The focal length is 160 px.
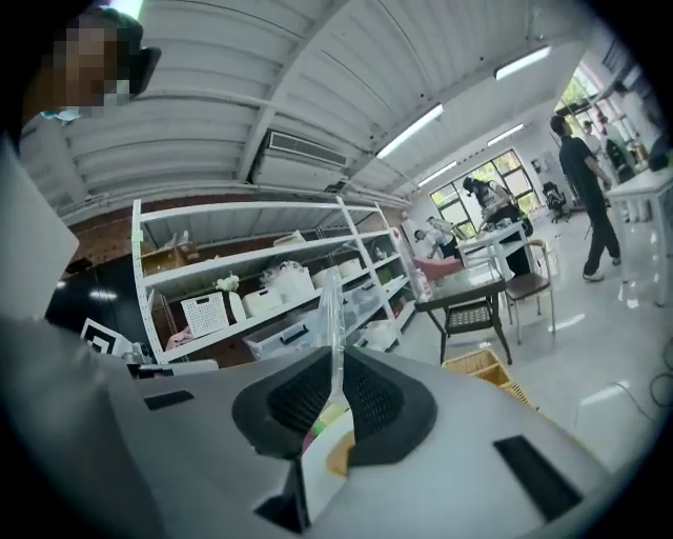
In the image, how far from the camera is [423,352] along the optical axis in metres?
1.405

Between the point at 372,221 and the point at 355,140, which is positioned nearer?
the point at 355,140

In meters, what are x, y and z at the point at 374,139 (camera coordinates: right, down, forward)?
(0.618, -2.170, 2.210)

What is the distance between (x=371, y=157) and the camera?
244.5 centimetres

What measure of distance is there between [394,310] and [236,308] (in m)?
2.016

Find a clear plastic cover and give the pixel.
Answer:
(333, 327)

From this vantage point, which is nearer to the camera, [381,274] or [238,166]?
[238,166]

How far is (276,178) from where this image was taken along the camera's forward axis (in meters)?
1.864

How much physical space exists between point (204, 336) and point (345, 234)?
2.468 meters

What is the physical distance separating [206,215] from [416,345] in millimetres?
2308

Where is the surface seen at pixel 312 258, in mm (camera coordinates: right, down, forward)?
(-332, -139, 2084)

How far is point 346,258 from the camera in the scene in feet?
8.393

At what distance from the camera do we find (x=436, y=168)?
11.461 feet

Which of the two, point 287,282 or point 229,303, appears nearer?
point 229,303

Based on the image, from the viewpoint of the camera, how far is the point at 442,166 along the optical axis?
3378 millimetres

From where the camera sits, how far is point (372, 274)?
1.861 meters

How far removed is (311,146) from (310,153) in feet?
0.265

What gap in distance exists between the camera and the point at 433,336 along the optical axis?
1.571 meters
